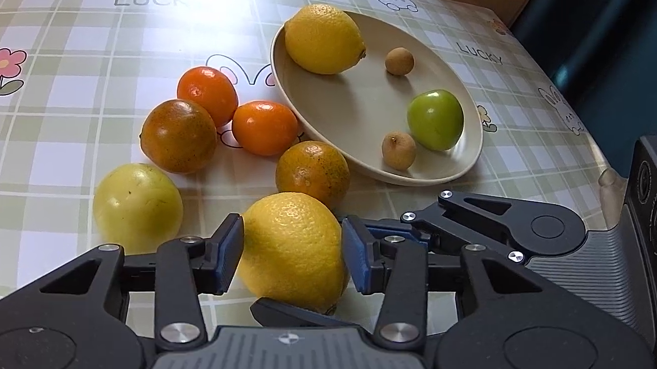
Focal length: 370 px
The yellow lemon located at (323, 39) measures 0.057 m across.
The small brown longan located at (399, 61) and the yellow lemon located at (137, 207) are 0.260 m apart.
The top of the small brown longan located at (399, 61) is 0.027 m above the table.
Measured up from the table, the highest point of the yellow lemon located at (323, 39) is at 0.056 m.
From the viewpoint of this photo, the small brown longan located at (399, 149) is 0.250 m away.
